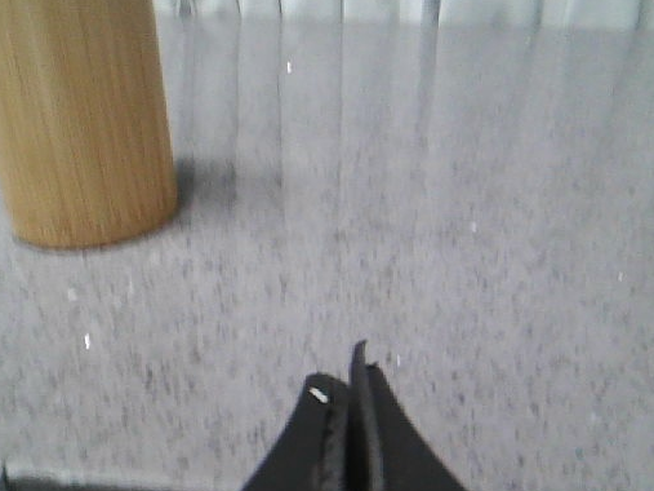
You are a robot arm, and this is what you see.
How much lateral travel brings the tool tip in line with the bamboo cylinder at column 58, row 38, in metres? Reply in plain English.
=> The left-right offset of the bamboo cylinder at column 58, row 38 with respect to the end effector is 0.110 metres to the left.
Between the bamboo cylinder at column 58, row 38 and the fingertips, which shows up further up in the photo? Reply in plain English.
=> In the photo, the bamboo cylinder at column 58, row 38 appears further up.
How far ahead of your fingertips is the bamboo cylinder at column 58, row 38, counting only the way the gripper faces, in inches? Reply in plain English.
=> Depth-wise, along the approach, the bamboo cylinder at column 58, row 38 lies in front of the fingers by 6.3 inches.
